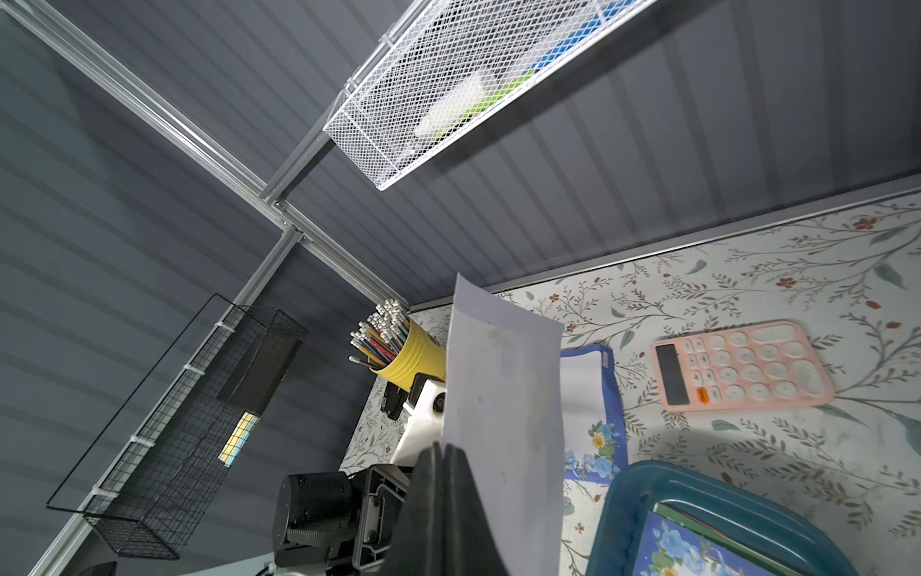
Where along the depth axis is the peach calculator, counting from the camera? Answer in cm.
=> 34.5 centimetres
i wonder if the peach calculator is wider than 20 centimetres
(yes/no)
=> no
